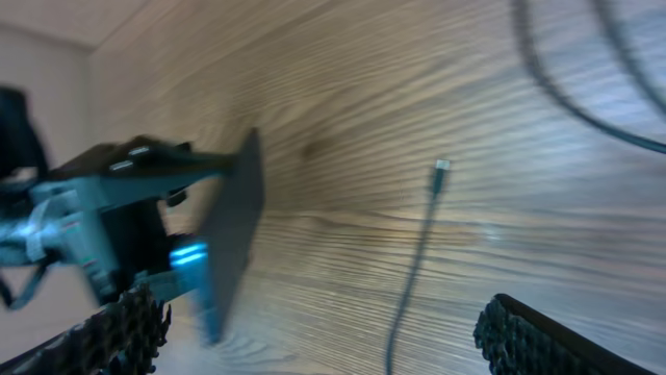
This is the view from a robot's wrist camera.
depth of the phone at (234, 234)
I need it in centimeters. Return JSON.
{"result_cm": 21.2}

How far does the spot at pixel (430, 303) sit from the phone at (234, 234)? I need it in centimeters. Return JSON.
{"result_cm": 17.2}

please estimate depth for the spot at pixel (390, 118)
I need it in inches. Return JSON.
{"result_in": 11.7}

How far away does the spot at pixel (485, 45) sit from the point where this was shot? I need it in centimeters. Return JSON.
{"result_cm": 24.7}

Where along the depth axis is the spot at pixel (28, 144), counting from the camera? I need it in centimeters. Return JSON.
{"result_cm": 23.7}

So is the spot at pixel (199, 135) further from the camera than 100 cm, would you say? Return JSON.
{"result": false}

